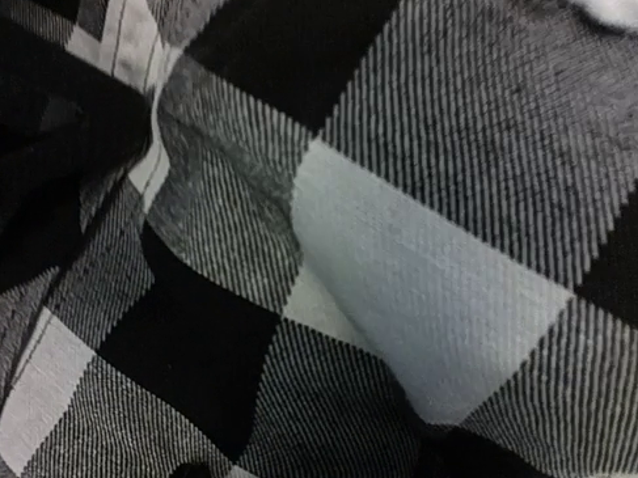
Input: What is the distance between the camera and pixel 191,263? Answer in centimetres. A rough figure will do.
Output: 9 centimetres
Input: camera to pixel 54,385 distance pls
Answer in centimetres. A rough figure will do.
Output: 9 centimetres
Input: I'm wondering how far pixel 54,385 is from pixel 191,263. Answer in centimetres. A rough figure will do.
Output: 4 centimetres
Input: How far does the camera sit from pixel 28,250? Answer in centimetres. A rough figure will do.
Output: 10 centimetres
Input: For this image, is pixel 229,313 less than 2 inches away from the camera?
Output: No
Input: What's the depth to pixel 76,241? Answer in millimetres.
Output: 98 millimetres
